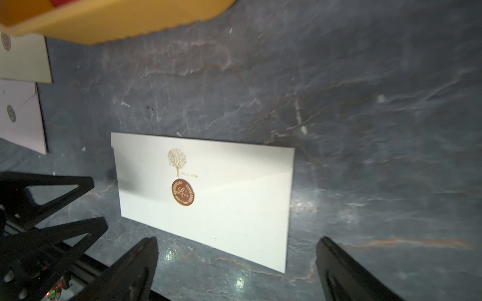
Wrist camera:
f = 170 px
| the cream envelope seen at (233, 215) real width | 11.0 centimeters |
